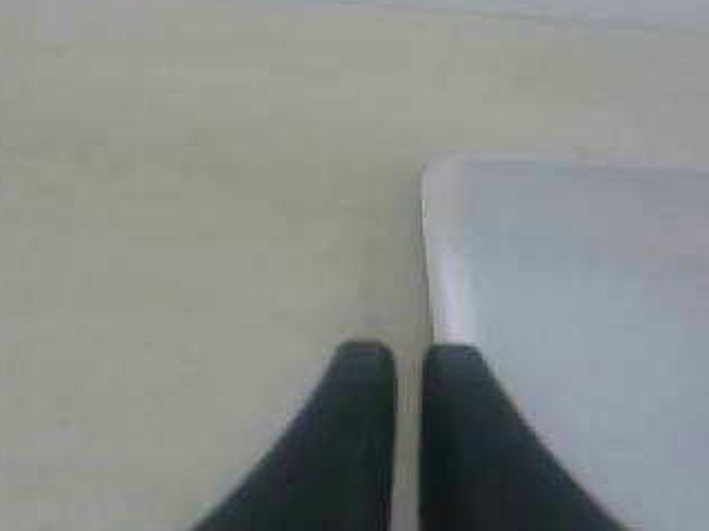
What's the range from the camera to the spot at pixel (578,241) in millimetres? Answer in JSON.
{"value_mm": 470}
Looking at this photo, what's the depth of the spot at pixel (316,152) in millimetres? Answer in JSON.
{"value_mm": 521}
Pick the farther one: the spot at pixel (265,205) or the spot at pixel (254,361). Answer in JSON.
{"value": "spot at pixel (265,205)"}
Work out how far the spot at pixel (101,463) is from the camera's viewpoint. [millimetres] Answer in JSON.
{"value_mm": 361}
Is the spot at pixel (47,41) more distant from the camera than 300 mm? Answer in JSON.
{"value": true}
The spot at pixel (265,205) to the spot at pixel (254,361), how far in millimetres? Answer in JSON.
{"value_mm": 101}
